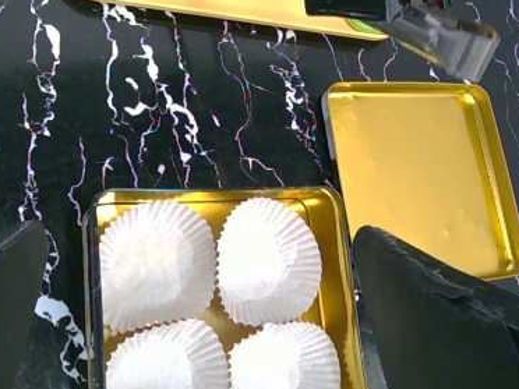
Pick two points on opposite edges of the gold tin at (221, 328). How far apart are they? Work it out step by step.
Physical size ≈ 17.7 cm
Edges: (88, 345), (355, 313)
Apparent size = √((355 - 88)² + (345 - 313)²) = 269 px
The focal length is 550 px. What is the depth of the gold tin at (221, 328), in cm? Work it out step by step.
Distance = focal length · physical size / apparent size = 550 · 17.7 / 269 = 36.2 cm
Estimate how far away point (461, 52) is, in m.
0.274
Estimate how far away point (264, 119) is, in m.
0.432
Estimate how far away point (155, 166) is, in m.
0.394
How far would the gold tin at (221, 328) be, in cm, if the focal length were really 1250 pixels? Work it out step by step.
Distance = focal length · physical size / apparent size = 1250 · 17.7 / 269 = 82.2 cm
